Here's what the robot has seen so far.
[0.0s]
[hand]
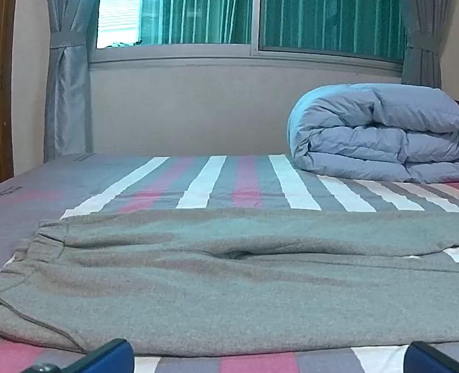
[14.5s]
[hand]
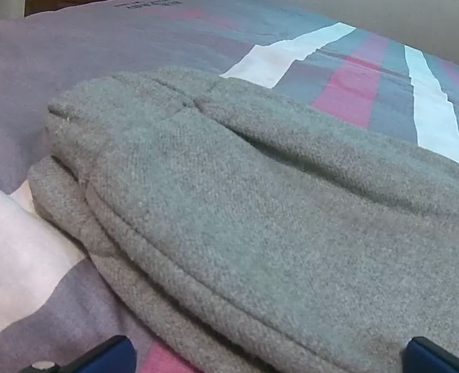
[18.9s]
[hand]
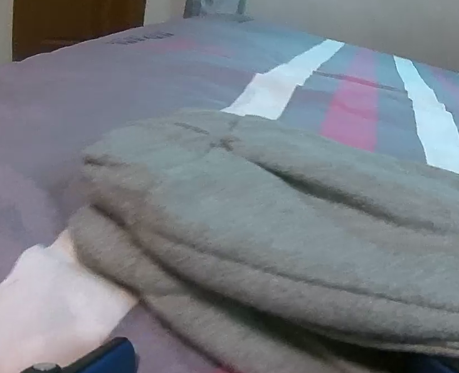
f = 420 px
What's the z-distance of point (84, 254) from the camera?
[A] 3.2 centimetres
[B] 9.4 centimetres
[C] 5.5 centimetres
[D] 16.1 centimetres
D
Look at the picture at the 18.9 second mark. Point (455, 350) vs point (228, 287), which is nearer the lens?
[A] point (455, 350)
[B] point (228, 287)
A
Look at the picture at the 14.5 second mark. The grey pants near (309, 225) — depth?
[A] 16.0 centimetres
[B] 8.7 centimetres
A
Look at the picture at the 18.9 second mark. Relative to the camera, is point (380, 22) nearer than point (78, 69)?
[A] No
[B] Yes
A
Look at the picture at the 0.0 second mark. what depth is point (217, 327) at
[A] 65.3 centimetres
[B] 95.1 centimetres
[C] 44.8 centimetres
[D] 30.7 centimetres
D
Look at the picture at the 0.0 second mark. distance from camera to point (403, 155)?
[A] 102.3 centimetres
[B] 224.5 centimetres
A
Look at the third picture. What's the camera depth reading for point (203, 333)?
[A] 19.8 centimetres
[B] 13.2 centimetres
B
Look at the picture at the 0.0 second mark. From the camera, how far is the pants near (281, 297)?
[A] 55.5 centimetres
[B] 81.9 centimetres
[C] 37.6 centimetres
C
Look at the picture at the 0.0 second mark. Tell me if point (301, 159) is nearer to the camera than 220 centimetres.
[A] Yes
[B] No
A
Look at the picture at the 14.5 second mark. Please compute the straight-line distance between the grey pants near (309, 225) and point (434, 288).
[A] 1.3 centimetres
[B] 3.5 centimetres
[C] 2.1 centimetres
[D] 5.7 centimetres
D
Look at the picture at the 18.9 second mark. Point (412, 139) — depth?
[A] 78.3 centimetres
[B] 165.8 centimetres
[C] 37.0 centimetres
C
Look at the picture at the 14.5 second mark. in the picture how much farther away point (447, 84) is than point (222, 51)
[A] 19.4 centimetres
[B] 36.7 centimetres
A
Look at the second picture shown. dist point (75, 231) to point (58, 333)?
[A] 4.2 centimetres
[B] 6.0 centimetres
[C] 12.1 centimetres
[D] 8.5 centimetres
A
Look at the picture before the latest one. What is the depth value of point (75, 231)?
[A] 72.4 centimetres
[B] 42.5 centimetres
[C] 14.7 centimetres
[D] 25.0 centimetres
C
